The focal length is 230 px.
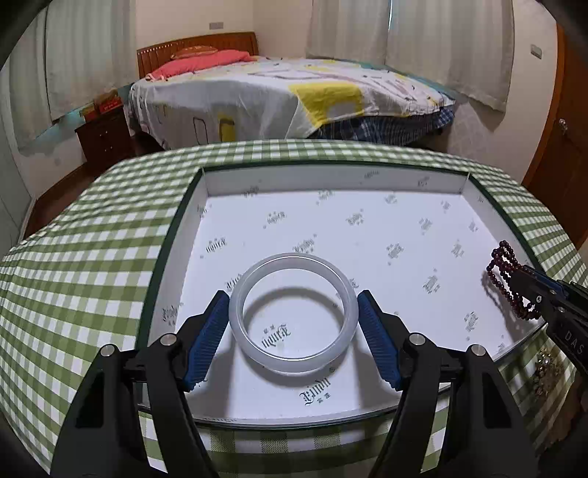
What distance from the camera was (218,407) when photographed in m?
0.095

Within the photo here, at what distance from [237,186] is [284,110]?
0.237m

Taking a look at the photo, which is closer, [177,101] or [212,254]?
[212,254]

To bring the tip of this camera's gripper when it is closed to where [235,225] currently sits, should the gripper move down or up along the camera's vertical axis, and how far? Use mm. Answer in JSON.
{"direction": "up", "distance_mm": 45}

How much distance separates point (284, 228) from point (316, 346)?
103mm

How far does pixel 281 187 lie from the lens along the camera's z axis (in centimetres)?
22.9

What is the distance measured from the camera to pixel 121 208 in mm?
227

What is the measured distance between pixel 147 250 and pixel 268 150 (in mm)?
243

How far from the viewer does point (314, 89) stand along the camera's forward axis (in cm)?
37.6

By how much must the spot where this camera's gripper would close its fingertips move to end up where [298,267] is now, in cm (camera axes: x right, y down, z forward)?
(0.3, -1.7, 0.7)

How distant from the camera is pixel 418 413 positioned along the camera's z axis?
39mm

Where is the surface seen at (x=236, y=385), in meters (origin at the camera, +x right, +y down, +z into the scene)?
(-0.033, 0.085, 0.107)

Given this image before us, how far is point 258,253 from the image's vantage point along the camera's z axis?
0.176 m

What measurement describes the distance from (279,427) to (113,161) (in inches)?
84.11

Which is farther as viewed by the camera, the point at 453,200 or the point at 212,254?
the point at 453,200

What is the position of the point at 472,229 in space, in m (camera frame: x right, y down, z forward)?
(0.203, -0.009, 0.200)

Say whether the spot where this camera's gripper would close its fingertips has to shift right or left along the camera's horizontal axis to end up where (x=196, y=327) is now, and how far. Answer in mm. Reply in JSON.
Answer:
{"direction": "left", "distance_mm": 38}

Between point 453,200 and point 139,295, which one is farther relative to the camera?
point 453,200

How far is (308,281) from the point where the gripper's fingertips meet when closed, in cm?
3.0

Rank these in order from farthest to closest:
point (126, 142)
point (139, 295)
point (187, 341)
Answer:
point (126, 142) > point (139, 295) > point (187, 341)

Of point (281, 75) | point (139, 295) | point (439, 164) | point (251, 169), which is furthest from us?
point (281, 75)

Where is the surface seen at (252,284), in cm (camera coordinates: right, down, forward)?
(-2.5, 2.8, 13.0)

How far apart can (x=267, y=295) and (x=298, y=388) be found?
65 mm

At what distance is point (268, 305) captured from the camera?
5.69 inches

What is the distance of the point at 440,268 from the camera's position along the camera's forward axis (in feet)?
0.543

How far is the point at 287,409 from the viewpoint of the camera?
0.323 ft

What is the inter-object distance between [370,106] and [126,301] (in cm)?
62.1
